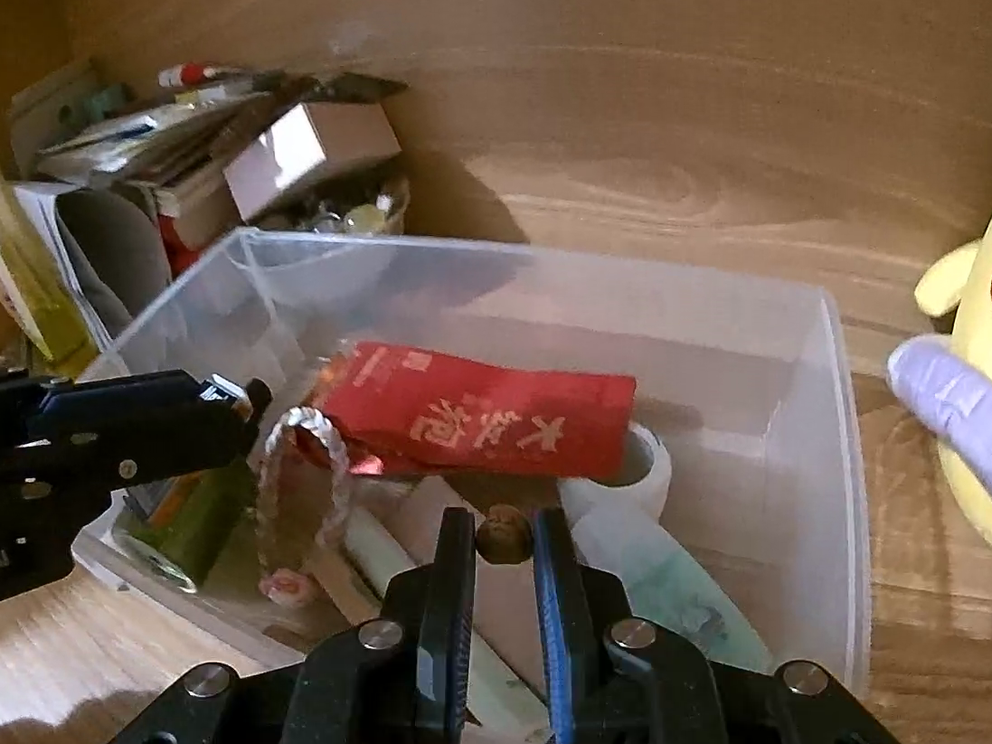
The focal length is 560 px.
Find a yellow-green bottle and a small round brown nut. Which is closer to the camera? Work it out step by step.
Yellow-green bottle: at (46, 314), depth ≈ 28.0 cm
Small round brown nut: at (504, 538), depth ≈ 11.8 cm
Compare the depths: 11.8 < 28.0
Closer to the camera: small round brown nut
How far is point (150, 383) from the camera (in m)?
0.142
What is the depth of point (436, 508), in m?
0.193
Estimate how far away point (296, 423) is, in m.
0.199
